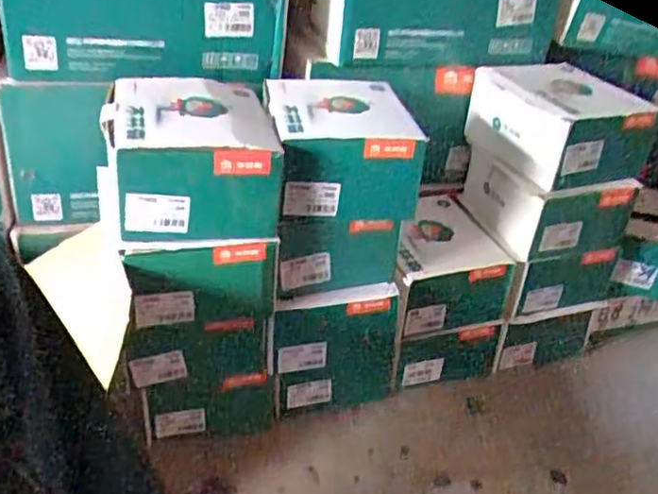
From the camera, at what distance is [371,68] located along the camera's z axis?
3.064 ft

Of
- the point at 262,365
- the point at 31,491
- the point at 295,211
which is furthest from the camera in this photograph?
the point at 262,365

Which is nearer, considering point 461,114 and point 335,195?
point 335,195

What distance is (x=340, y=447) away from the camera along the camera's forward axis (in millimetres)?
858

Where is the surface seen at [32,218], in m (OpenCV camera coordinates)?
(-0.379, -0.036, 0.836)

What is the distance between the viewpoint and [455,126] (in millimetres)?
978

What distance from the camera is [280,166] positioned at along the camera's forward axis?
0.66 meters

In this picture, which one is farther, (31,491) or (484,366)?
(484,366)

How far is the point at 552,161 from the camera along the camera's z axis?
33.07 inches

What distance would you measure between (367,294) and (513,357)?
0.31 metres

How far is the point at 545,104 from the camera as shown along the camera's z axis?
32.92 inches

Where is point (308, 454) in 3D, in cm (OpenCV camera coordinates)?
(-2.7, 27.0, 85.2)

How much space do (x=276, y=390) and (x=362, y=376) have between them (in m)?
0.12

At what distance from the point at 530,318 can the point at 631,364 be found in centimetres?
22.3

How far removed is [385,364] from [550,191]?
31.5 cm

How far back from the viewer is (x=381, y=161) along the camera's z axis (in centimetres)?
70.1

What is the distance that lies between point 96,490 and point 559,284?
69.9 cm

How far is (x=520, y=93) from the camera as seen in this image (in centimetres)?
87.1

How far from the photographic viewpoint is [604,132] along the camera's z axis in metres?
0.84

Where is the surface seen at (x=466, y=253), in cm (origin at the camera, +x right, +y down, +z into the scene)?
(18.4, 0.9, 87.0)

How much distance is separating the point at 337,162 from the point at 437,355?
35.7cm

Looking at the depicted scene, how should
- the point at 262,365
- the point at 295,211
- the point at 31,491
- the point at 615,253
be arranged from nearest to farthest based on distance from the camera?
1. the point at 31,491
2. the point at 295,211
3. the point at 262,365
4. the point at 615,253

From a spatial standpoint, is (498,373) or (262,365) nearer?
(262,365)
